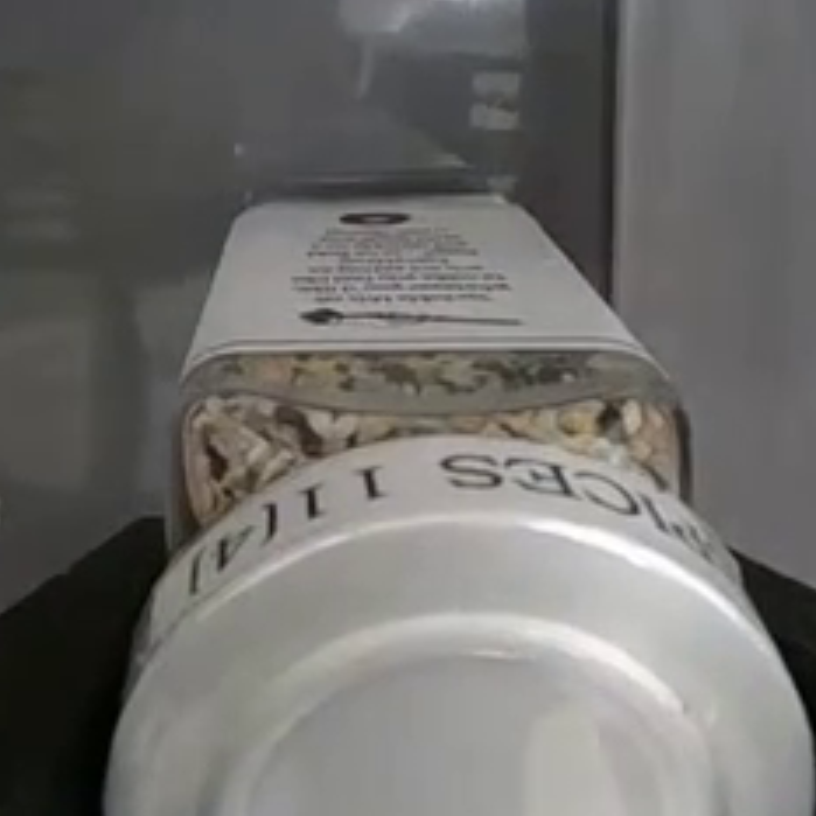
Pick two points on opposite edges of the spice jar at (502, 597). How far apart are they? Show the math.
Physical span ≈ 3.9 cm
Edge pixels: (152, 597), (747, 597)
Span in pixels = 747 − 152 = 595 px
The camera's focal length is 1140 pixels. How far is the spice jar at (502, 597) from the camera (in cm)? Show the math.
Depth = focal length × physical span ÷ span in pixels = 1140 × 3.9 ÷ 595 = 7.5 cm
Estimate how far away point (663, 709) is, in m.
0.070
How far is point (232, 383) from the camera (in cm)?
9.5
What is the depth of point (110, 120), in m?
0.169
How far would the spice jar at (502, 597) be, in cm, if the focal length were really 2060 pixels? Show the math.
Depth = focal length × physical span ÷ span in pixels = 2060 × 3.9 ÷ 595 = 13.5 cm
